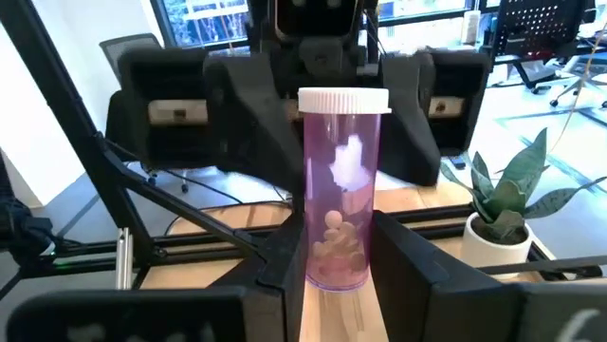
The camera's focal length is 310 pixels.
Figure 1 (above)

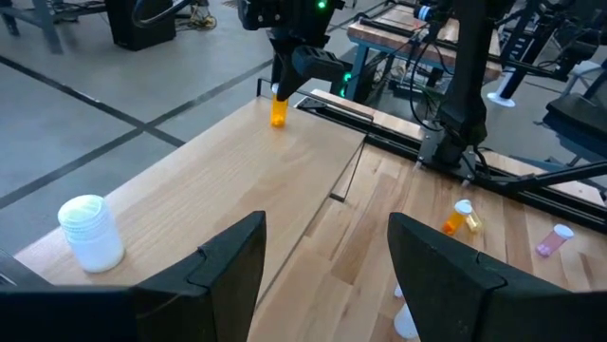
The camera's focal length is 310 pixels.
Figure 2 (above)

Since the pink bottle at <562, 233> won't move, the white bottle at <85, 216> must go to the right in the image to meet it.
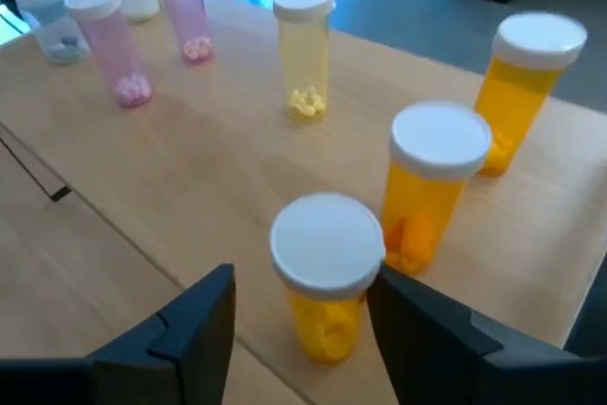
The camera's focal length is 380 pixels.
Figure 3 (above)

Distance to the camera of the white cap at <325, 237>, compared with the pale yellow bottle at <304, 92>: closer.
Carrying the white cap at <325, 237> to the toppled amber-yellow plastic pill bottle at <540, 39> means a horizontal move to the right in the frame.
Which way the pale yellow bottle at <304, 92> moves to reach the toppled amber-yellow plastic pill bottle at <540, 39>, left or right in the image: right.
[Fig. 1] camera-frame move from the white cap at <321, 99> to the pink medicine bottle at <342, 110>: 0.6cm right, 0.3cm down and 0.1cm back
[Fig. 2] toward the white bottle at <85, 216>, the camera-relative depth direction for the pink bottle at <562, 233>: closer
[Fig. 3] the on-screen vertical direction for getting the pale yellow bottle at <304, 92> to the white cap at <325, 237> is down
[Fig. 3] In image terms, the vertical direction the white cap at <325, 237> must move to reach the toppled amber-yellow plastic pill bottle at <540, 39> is up.
